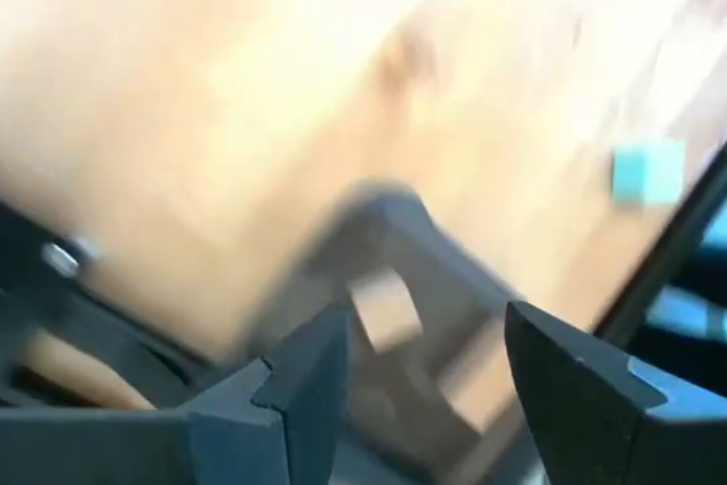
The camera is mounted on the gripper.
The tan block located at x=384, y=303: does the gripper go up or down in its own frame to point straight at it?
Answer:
down
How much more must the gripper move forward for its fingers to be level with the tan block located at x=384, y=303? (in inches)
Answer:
about 6.0in
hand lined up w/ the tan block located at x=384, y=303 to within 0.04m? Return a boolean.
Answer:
false
